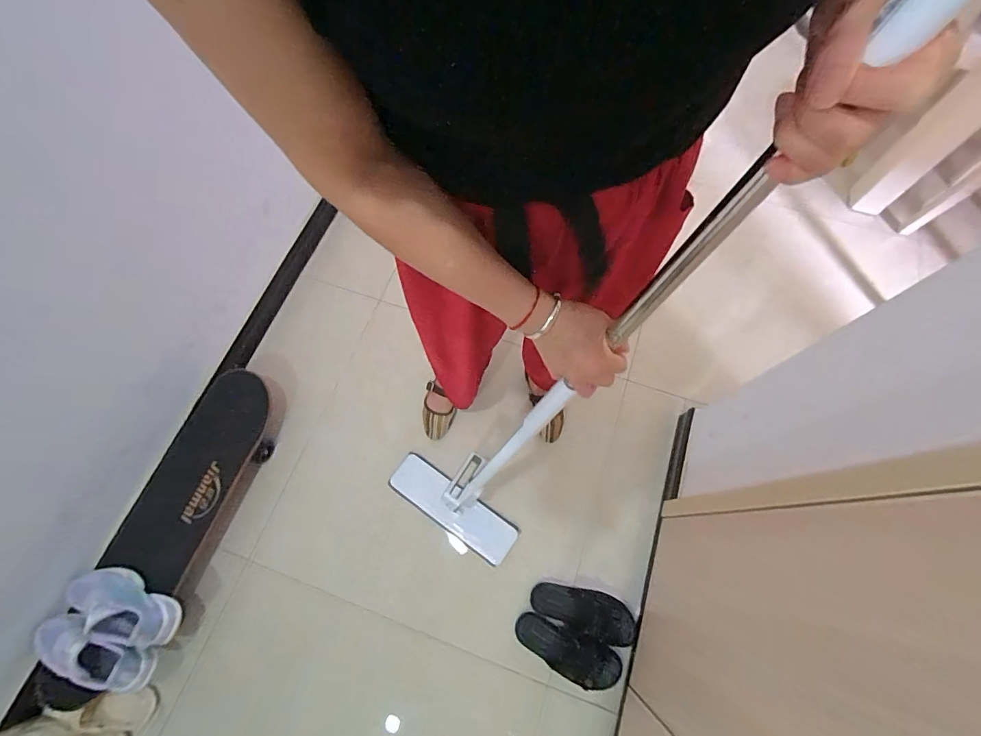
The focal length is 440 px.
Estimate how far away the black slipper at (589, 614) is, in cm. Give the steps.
Edge pixels: (532, 587), (636, 632)
Physical span across the view ~ 26.6 cm
Span in the image = sqrt((636 - 532)**2 + (632 - 587)**2) = 113 px
Depth = focal length * physical span / span in the image = 440 * 26.6 / 113 = 103.6 cm
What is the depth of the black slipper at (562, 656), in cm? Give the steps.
Edge pixels: (516, 620), (619, 680)
Physical span across the view ~ 27.3 cm
Span in the image = sqrt((619 - 516)**2 + (680 - 620)**2) = 119 px
Depth = focal length * physical span / span in the image = 440 * 27.3 / 119 = 100.9 cm
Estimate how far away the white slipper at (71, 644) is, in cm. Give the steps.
Edge pixels: (36, 631), (148, 681)
Physical span across the view ~ 25.3 cm
Span in the image = sqrt((148 - 36)**2 + (681 - 631)**2) = 123 px
Depth = focal length * physical span / span in the image = 440 * 25.3 / 123 = 90.5 cm
